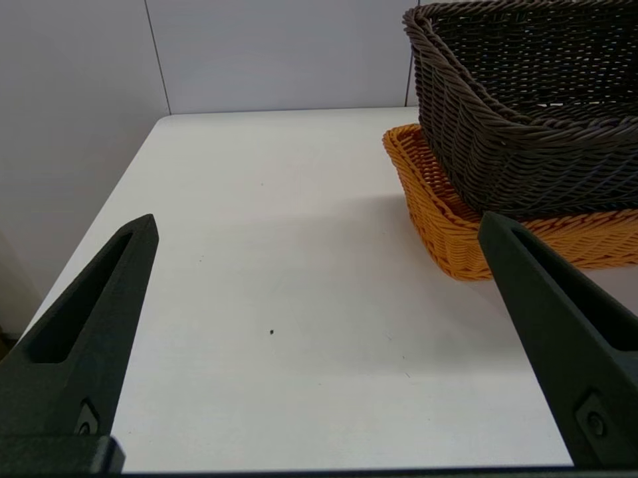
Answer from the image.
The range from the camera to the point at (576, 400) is 3.4 inches.
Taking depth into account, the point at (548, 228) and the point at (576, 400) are 11.3 inches apart.
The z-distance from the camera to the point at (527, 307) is 4.1 inches.
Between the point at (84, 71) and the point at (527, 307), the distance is 29.6 inches.
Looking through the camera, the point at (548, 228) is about 13.4 inches away.
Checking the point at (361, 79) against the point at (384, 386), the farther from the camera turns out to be the point at (361, 79).
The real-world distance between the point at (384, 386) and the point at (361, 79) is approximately 20.1 inches.
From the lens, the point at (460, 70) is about 13.3 inches away.
